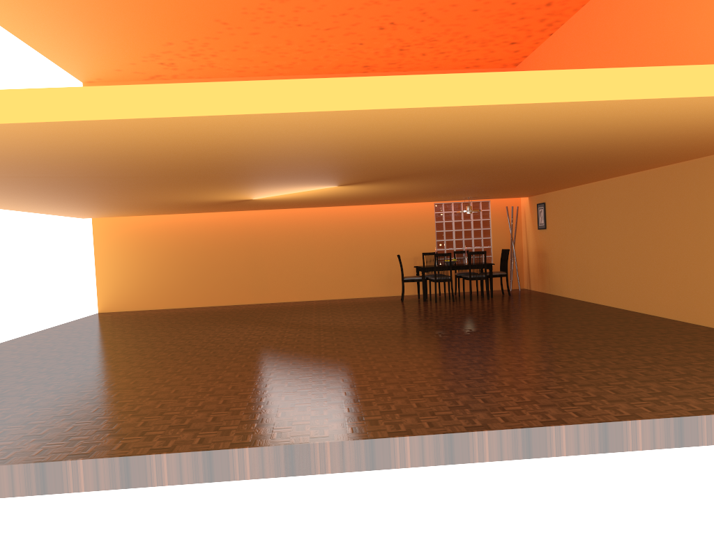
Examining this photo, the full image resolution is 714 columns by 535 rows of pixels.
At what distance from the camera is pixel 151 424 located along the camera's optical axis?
3.74 metres

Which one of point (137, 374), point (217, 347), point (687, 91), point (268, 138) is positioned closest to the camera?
point (687, 91)

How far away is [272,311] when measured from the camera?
10086mm

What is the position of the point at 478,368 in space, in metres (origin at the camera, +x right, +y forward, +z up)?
(0.96, 4.86, -0.79)

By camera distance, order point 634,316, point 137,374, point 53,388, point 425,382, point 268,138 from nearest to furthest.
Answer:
point 268,138
point 425,382
point 53,388
point 137,374
point 634,316

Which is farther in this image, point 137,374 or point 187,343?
point 187,343

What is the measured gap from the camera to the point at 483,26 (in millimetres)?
9318

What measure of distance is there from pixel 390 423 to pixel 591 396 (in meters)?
1.33

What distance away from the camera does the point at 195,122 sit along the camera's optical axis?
130 inches

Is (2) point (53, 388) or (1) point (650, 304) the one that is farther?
(1) point (650, 304)

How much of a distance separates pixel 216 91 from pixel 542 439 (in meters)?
2.49

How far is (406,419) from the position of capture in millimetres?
3576

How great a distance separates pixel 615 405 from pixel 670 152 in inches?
123

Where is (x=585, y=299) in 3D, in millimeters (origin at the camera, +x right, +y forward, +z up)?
(3379, 9151, -469)

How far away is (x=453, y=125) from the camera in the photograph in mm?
3760

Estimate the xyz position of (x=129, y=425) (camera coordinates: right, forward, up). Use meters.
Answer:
(-1.37, 3.73, -0.96)

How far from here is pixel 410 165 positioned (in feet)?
18.5

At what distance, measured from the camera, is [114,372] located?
5.47 metres

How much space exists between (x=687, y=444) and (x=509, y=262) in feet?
28.2

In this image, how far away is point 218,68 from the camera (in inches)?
424

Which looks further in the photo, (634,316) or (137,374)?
(634,316)

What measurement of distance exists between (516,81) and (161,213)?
8449 millimetres

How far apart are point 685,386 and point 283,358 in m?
3.30
